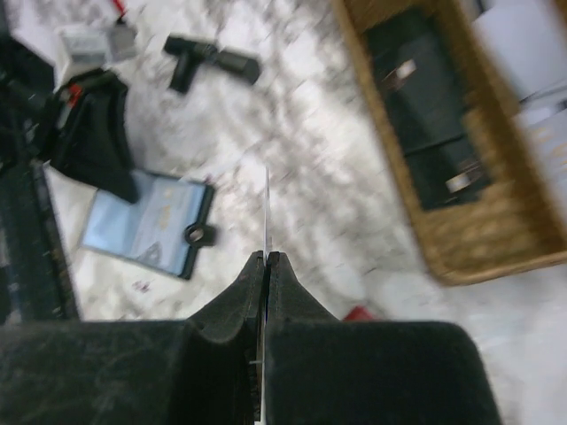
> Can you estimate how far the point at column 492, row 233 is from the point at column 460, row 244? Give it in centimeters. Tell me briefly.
Looks like 2.5 centimetres.
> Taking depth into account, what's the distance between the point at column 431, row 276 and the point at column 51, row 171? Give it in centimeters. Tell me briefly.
They're about 47.6 centimetres apart.
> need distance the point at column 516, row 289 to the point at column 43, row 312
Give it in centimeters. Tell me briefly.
Looks like 50.0 centimetres.
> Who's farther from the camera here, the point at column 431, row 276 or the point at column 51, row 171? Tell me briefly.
That's the point at column 51, row 171.
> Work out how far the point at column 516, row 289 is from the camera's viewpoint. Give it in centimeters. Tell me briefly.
Looks like 26.2 centimetres.
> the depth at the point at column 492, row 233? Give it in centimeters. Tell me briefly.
Somewhere near 27.2 centimetres.
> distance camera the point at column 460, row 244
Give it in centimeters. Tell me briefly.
About 27.9 centimetres.
